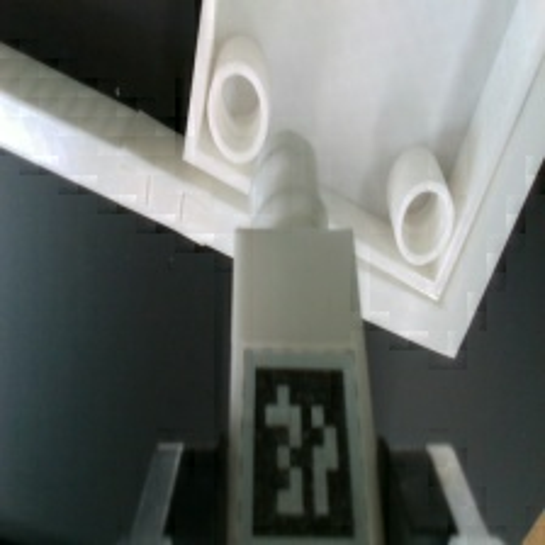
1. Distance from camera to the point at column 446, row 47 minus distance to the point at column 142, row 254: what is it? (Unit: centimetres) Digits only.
-5.5
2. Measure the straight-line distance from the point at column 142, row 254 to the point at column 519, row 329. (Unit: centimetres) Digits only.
28.0
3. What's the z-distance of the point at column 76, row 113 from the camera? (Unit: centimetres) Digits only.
22.2
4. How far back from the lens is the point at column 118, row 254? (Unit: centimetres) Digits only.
27.7
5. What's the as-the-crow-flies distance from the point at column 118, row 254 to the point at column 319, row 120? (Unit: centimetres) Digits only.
15.3
